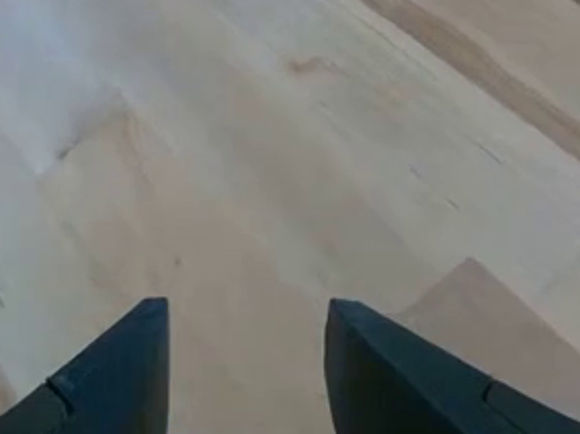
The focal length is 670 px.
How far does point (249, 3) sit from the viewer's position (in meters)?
0.255

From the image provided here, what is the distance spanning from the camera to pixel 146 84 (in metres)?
0.246

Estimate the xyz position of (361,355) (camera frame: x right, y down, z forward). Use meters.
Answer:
(0.009, 0.018, 0.091)

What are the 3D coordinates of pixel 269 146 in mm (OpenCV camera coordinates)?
(-8, -24, 228)

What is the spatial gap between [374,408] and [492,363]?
11.2cm

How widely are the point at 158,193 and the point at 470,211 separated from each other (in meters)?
0.100

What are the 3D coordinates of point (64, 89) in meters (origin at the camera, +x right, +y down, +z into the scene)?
(-0.088, -0.050, 0.252)

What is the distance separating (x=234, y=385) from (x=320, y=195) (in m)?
0.066

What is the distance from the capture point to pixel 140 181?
0.753 ft

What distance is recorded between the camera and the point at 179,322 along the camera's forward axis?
0.206 m

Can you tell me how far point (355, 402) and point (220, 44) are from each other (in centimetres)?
18.3

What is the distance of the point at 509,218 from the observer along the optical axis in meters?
0.206

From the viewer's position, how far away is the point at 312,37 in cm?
24.4

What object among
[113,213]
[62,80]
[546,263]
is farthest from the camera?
[62,80]

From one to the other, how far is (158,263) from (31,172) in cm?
6.5

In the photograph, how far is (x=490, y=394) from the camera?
0.077 meters

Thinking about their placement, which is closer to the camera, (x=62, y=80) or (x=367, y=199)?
(x=367, y=199)

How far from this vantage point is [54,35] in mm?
264

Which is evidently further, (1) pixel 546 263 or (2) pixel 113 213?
(2) pixel 113 213

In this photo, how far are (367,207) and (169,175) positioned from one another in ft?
0.224

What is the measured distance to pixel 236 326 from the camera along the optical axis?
203 millimetres

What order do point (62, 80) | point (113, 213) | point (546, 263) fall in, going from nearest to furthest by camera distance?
point (546, 263) → point (113, 213) → point (62, 80)
